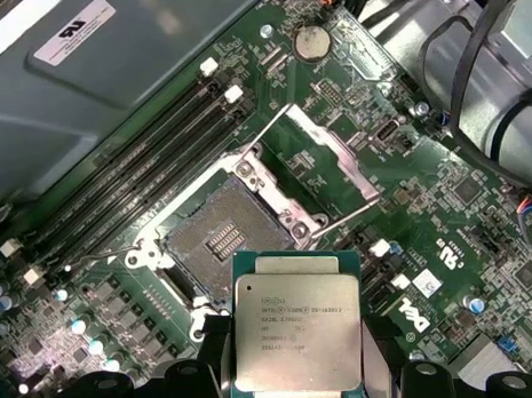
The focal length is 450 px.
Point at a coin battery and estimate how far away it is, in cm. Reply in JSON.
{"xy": [310, 41], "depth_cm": 26.1}
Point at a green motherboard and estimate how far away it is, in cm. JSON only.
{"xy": [447, 238], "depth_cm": 25.8}
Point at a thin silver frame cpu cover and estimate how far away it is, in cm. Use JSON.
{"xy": [339, 151], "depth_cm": 26.0}
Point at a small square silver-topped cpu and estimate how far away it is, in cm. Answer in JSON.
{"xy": [298, 323], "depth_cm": 14.4}
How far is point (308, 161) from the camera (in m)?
0.26
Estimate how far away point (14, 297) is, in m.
0.26
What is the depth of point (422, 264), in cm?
25.7
